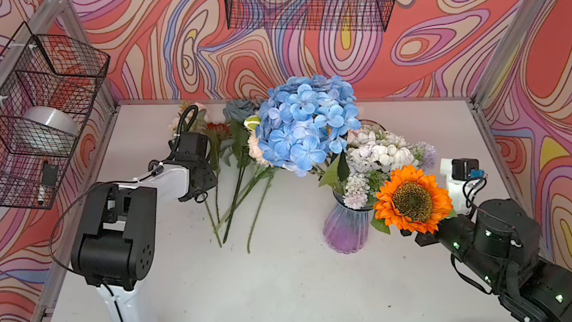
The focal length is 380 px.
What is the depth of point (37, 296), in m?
0.881
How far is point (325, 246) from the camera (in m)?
0.921
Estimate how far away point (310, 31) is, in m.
1.114
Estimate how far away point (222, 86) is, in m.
1.239
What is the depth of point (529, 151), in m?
1.040
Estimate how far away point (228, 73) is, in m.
1.199
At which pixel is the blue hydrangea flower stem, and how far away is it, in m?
(301, 117), 0.557 m
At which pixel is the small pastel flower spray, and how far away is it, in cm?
(254, 122), 64.2 cm
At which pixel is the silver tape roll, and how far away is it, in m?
(43, 130), 0.712 m
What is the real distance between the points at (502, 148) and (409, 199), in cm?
80.9
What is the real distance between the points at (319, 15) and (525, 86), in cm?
60.1
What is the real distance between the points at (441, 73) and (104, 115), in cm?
109.4
